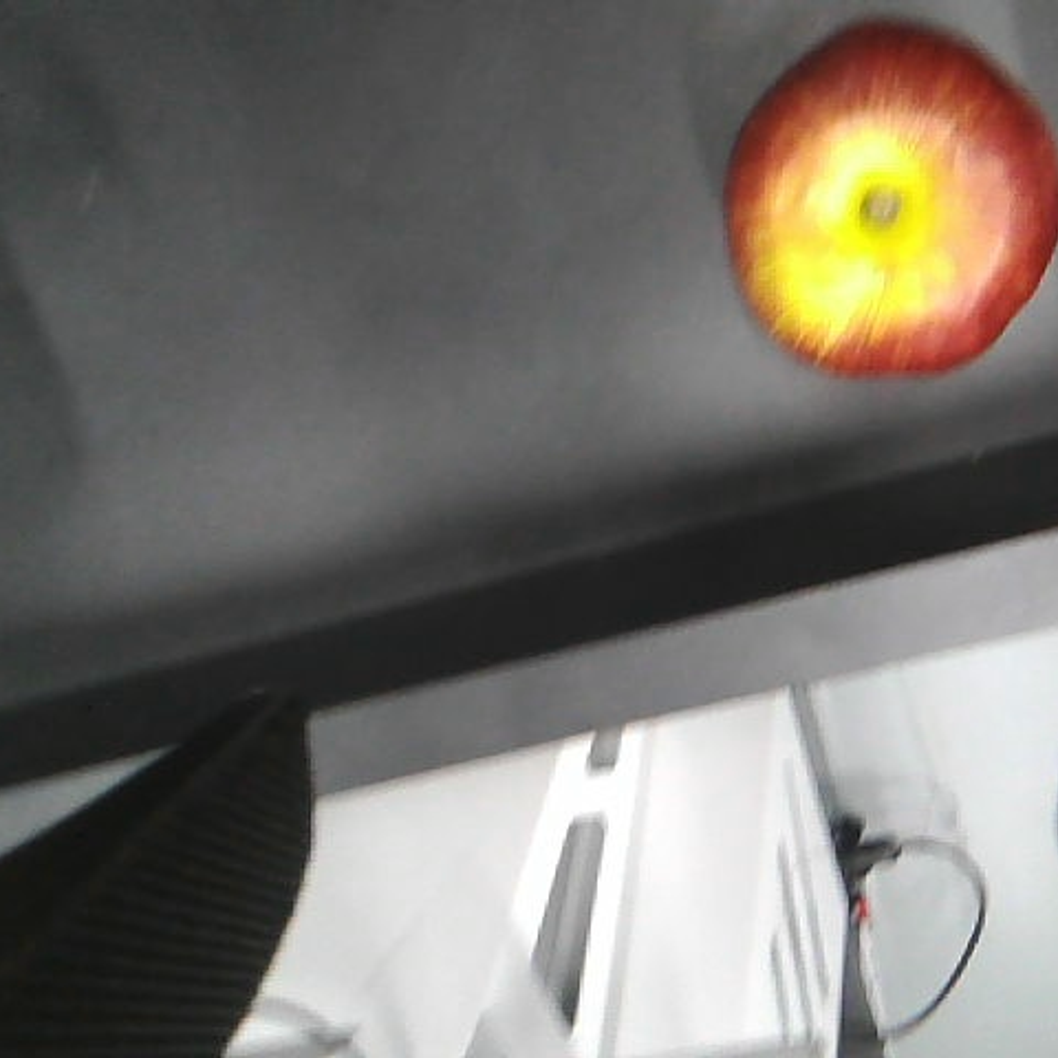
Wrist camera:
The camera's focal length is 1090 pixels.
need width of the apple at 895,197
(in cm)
roughly 6.7 cm

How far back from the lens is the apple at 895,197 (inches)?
Depth: 8.3 in.

